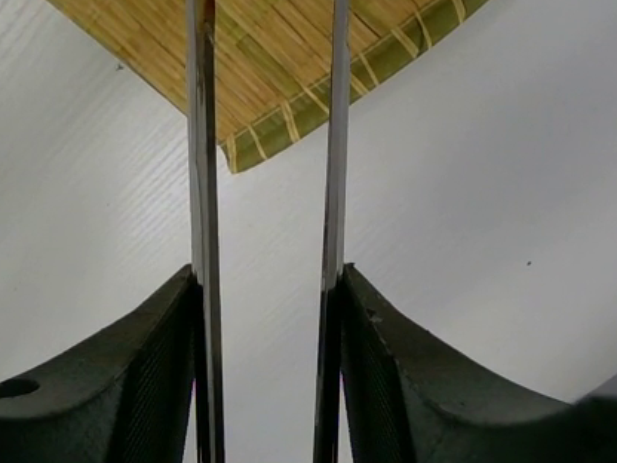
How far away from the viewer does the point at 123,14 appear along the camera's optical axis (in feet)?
0.730

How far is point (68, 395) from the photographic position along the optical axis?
0.068m

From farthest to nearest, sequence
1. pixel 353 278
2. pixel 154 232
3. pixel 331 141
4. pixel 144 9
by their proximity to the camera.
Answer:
pixel 154 232
pixel 331 141
pixel 144 9
pixel 353 278

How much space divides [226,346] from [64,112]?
161 millimetres

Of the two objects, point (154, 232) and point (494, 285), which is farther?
point (494, 285)

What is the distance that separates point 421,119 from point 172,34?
0.128 m

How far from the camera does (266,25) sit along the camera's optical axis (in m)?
0.238

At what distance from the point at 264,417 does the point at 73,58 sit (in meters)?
0.245

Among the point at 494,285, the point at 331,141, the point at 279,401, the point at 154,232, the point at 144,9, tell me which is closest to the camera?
the point at 144,9

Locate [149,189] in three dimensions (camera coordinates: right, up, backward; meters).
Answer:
(-0.080, 0.021, -0.287)

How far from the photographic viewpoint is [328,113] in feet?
0.806

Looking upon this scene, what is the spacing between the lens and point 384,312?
0.109 m

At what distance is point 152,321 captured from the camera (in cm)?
10.0

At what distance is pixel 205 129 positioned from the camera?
0.249m

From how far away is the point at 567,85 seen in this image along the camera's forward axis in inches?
11.44

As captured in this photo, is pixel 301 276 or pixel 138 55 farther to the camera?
pixel 301 276

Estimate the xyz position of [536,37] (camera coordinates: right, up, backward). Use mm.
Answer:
(109, 93, -276)

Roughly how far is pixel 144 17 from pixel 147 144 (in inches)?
2.67

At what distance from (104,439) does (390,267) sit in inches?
10.96

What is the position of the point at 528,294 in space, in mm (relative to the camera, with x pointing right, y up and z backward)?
(131, -37, -355)

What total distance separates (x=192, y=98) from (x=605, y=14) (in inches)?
7.85

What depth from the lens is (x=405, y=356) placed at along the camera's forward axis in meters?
0.088
